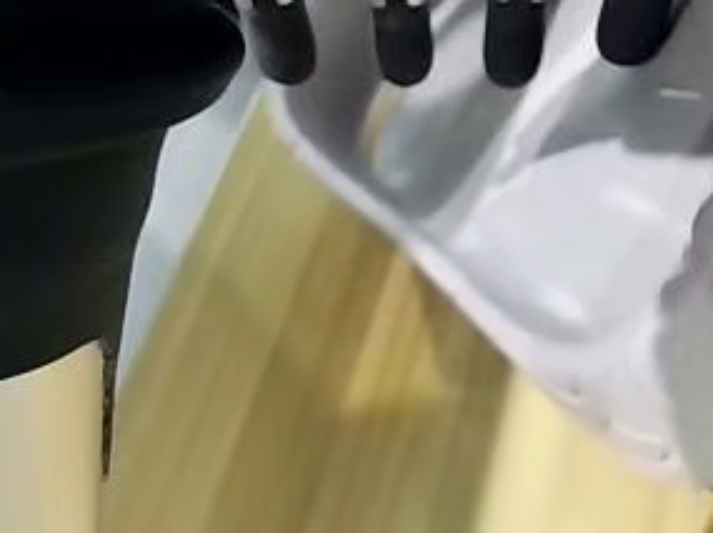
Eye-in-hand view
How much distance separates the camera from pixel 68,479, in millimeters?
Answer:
approximately 79 mm
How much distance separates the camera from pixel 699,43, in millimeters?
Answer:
approximately 136 mm
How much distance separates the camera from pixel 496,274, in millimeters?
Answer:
approximately 165 mm
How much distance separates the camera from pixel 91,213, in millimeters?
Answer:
approximately 65 mm
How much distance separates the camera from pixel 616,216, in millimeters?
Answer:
approximately 148 mm
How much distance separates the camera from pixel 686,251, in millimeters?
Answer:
approximately 125 mm
